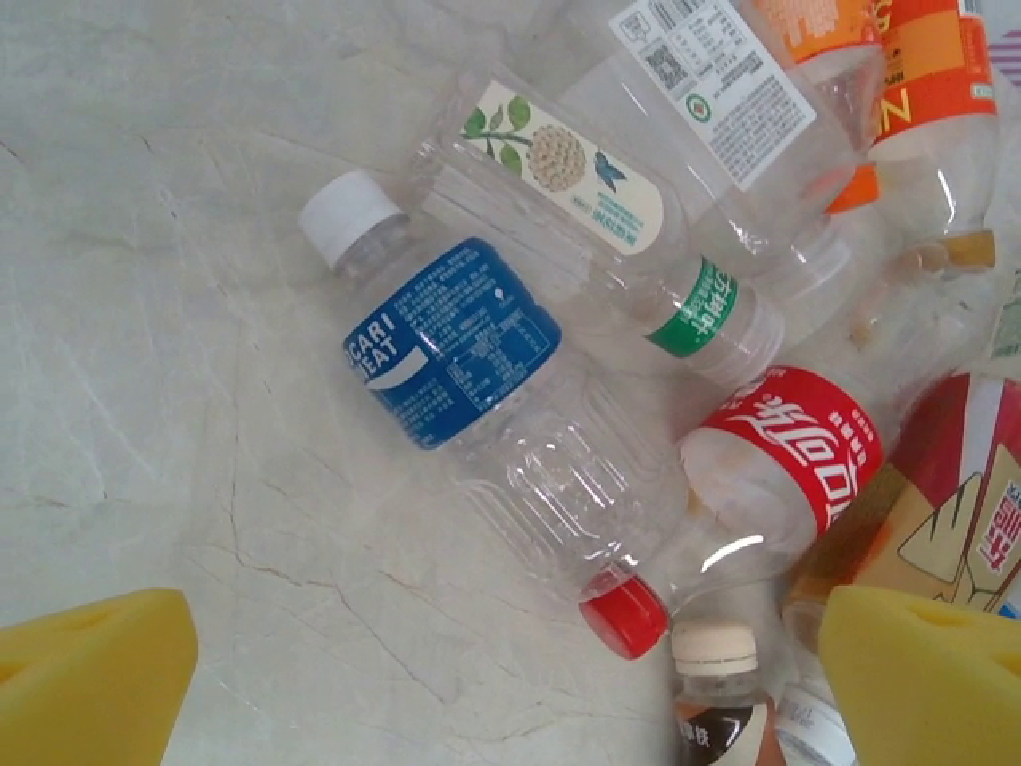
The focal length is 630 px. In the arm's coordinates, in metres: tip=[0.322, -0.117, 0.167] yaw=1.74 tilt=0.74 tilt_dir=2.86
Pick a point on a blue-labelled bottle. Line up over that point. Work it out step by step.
Blue-labelled bottle: pixel (455, 343)
Where the gripper would land: (353, 555)
Gap right in the image ≈ 0.018 m
Gap up in the image ≈ 0.065 m
Image right, in the arm's axes = (cos(yaw), sin(yaw)) = (cos(1.74), sin(1.74)) = (-0.168, 0.986)
Image up, in the arm's axes = (-sin(yaw), cos(yaw)) = (-0.986, -0.168)
Move = gap right * image right + gap up * image up = 0.018 * (-0.168, 0.986) + 0.065 * (-0.986, -0.168) = (-0.067, 0.007) m
Goal = tip + move = (0.322, -0.117) + (-0.067, 0.007) = (0.255, -0.110) m
Distance to move = sqrt((-0.067)^2 + 0.007^2) = 0.067 m
Lined up to begin with (within 0.02 m)? 0.067 >= 0.02, so no
